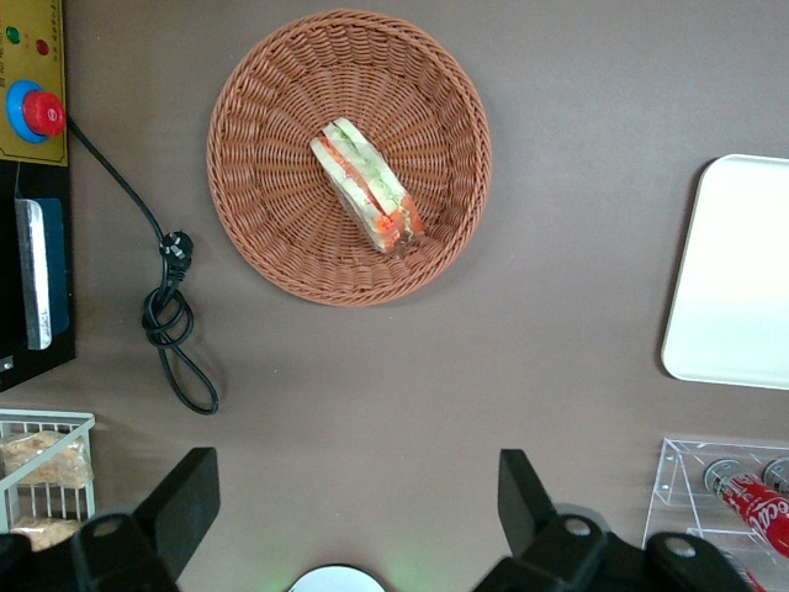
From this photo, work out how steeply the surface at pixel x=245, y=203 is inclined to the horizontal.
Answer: 57°.
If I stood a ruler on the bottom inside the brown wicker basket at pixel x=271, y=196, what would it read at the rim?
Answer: 0.043 m.
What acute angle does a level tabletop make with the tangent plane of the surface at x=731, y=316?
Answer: 1°.
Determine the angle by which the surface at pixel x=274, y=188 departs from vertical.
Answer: 89°.
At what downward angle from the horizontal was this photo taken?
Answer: 79°.
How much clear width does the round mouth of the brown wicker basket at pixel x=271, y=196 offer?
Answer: 0.275 m.
